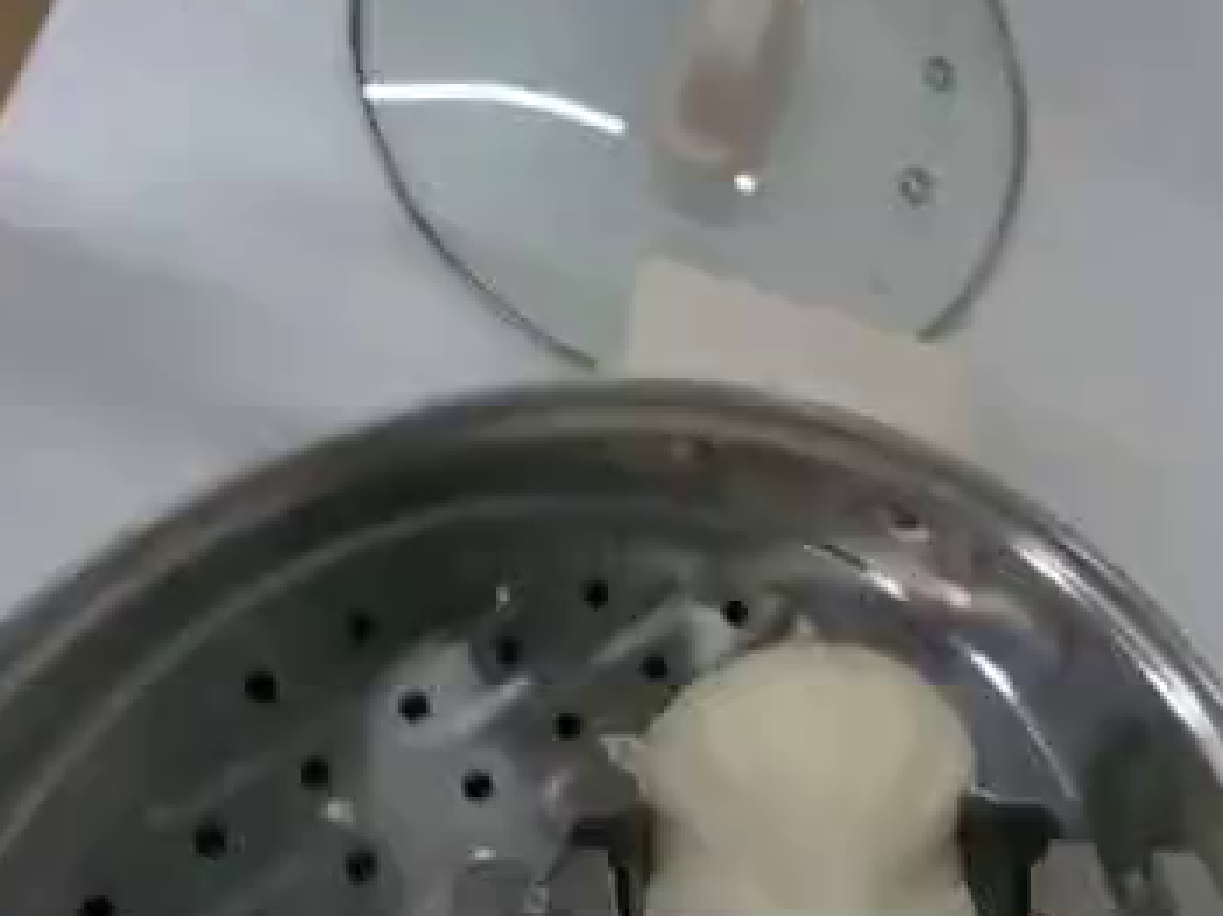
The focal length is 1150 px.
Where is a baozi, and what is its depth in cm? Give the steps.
Location: (808, 777)
Edges: (645, 787), (973, 780)
Span in the image = sqrt((973 - 645)**2 + (787 - 780)**2) = 328 px
Actual span ~ 5.6 cm
Distance = focal length * actual span / span in the image = 1150 * 5.6 / 328 = 19.6 cm
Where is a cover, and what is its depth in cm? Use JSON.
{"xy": [683, 117], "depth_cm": 43.2}
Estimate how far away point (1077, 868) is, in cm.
16.1
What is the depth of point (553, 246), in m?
0.446
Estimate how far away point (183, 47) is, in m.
0.423
